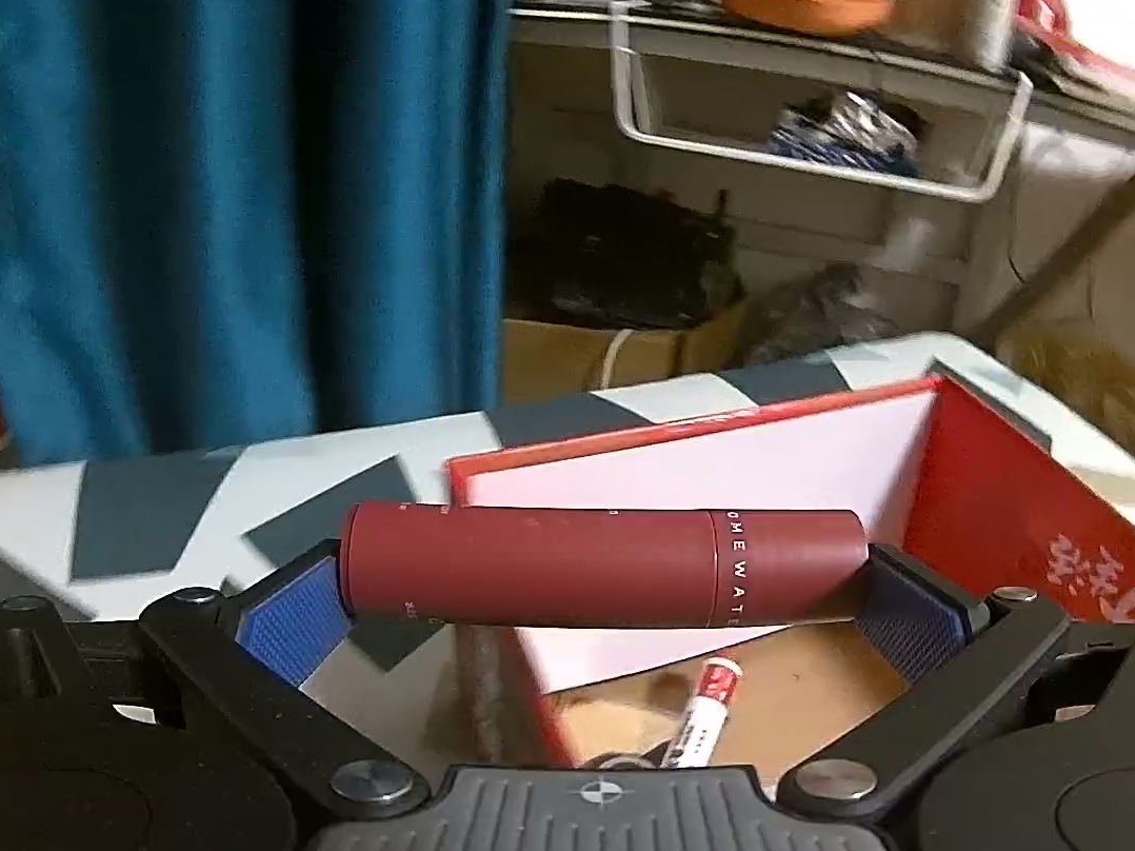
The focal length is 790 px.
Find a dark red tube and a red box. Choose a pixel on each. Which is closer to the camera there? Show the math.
Dark red tube: at (609, 565), depth ≈ 12.9 cm
Red box: at (1019, 494), depth ≈ 28.9 cm
Compare the depths: 12.9 < 28.9
Closer: dark red tube
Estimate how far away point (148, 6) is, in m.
0.31
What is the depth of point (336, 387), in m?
0.51
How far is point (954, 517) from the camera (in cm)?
32.6
